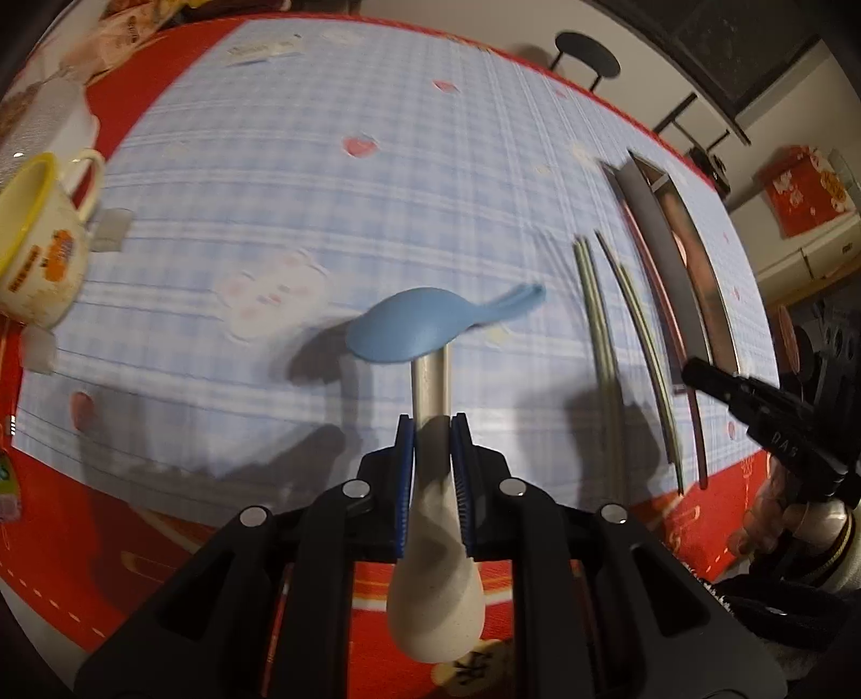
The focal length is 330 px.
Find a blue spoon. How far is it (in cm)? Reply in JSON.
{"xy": [425, 328], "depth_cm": 12.8}
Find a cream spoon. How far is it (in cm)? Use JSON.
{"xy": [436, 603], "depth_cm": 9.3}
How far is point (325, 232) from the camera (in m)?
0.193
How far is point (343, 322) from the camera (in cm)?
18.1
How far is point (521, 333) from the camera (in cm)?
21.4
